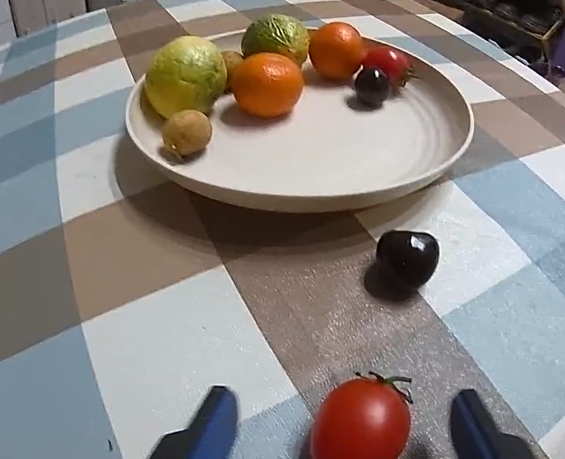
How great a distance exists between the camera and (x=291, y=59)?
0.252 metres

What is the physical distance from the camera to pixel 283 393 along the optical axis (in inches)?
5.40

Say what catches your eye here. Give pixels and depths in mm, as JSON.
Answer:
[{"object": "glossy red tomato", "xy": [360, 433], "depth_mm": 104}, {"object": "dark plum", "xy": [409, 264], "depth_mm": 155}, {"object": "checked tablecloth", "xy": [13, 280], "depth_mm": 170}]

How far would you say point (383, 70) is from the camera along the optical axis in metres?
0.251

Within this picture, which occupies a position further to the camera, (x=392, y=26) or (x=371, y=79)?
(x=392, y=26)

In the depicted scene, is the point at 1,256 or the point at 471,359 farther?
the point at 1,256

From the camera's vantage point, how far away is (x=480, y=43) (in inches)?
15.34

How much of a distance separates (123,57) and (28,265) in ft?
0.764

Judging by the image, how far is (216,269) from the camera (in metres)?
0.174

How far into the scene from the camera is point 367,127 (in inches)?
9.59

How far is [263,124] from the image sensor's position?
0.243 meters

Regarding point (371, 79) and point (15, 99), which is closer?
point (371, 79)

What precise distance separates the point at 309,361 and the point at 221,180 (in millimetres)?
103

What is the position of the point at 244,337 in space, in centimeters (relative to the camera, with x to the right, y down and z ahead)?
(-1.5, 4.0, 15.3)

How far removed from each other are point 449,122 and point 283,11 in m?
0.271

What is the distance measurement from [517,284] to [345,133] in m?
0.128

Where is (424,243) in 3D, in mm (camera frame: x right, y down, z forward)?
(56, 5, 158)

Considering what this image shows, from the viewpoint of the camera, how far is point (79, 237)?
7.37 inches
